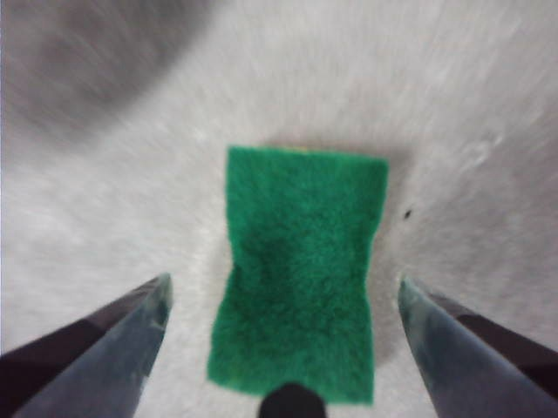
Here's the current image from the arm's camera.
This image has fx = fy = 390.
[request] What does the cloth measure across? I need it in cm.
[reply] 5.7 cm
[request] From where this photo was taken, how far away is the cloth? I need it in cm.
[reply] 16.1 cm
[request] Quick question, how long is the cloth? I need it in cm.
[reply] 9.4 cm
